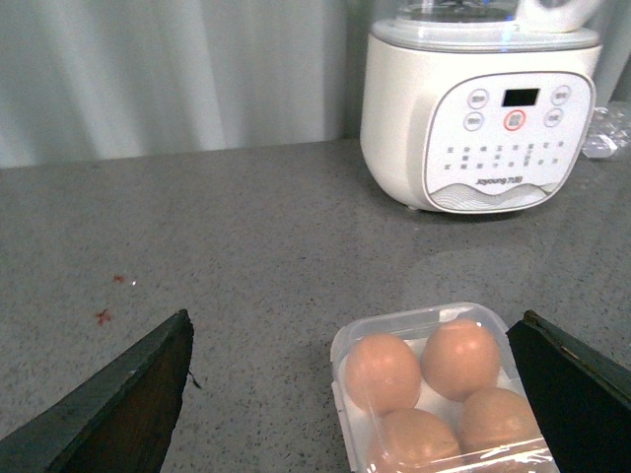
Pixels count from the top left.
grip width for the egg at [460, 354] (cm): 4.2
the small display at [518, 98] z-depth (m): 0.334
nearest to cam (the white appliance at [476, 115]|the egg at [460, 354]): egg
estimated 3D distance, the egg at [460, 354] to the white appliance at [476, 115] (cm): 22.7
